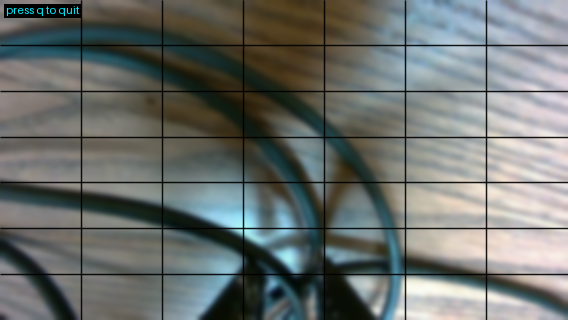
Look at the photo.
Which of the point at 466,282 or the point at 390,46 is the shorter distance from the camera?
The point at 390,46

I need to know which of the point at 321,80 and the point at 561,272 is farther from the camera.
The point at 561,272

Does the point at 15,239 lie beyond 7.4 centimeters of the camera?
Yes

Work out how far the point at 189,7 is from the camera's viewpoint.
7.2 centimeters

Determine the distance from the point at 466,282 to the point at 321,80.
9.1 centimeters

